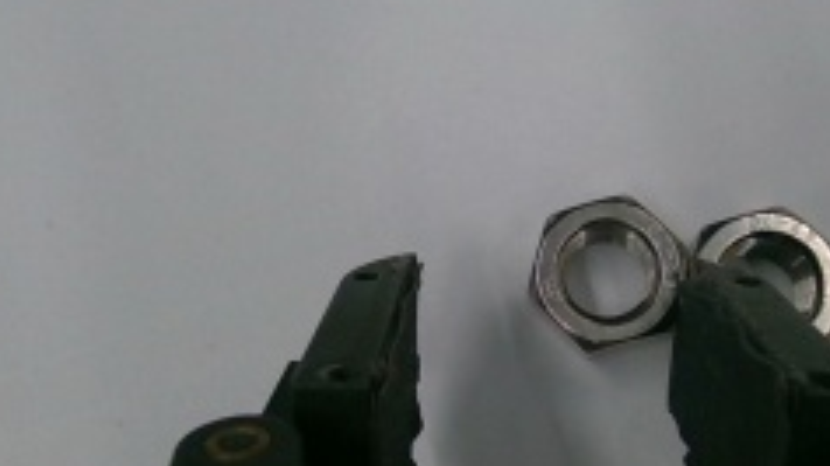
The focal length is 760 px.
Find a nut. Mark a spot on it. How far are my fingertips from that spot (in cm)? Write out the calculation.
Where the fingertips would meet: pixel (531, 303), depth: about 11.2 cm
Nut: pixel (604, 222), depth: about 11.5 cm
Ahead = object depth - fingertip depth = 11.5 - 11.2 = 0.3 cm
Right of the fingertips: about 1.1 cm
Down from the fingertips: about -1.2 cm
Total distance = sqrt(ahead^2 + right^2 + down^2) = sqrt(0.3^2 + 1.1^2 + (-1.2)^2) = 1.7 cm
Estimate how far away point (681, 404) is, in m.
0.090
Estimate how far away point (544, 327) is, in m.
0.121
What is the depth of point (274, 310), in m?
0.126
